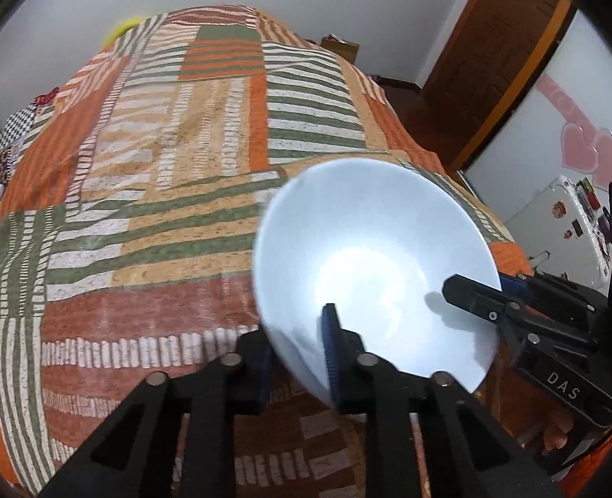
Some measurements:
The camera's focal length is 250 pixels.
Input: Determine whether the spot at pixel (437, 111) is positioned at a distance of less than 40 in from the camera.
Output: no
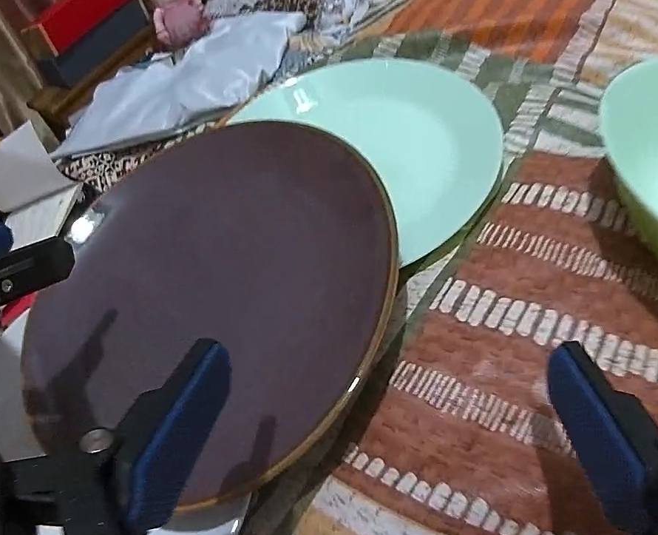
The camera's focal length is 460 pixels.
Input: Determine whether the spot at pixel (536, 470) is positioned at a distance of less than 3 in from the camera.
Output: no
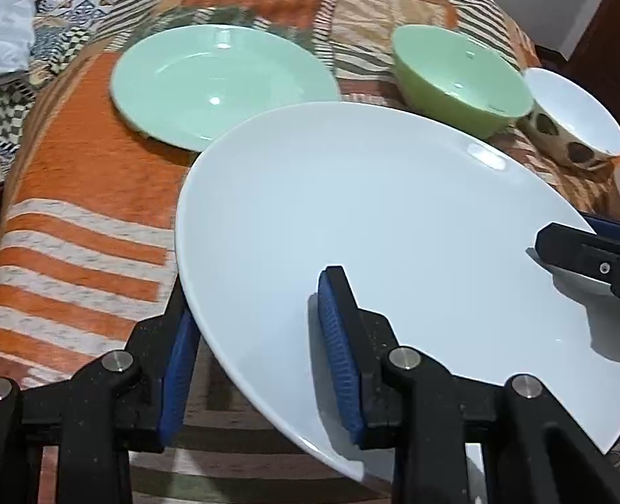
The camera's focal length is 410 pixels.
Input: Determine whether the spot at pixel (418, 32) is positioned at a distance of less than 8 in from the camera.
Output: no
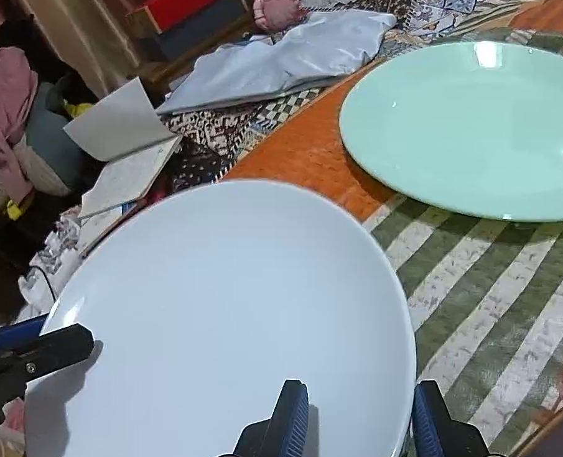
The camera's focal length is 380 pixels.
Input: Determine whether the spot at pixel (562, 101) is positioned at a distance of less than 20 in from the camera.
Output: yes
